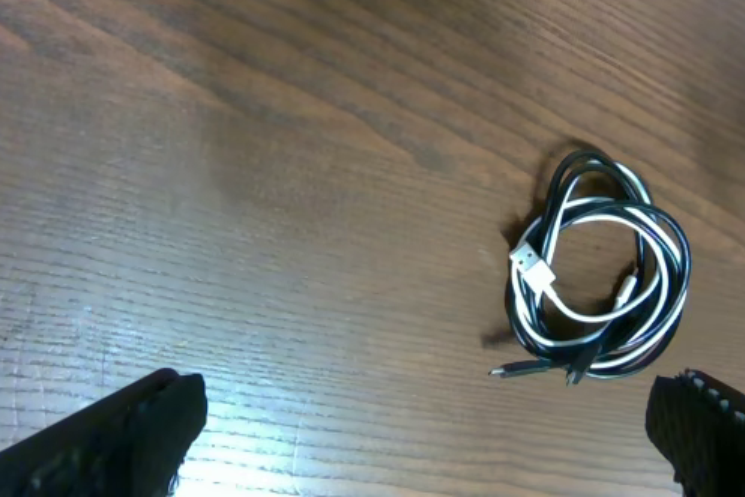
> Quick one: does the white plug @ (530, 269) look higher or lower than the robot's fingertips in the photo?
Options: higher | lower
higher
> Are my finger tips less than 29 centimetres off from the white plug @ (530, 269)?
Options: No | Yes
Yes
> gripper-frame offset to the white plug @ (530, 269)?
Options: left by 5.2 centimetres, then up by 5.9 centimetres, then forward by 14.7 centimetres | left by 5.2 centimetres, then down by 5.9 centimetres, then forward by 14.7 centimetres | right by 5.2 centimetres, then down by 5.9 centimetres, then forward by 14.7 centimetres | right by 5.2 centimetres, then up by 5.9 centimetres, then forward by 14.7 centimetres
right by 5.2 centimetres, then down by 5.9 centimetres, then forward by 14.7 centimetres
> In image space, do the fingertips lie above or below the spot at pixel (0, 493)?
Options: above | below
above
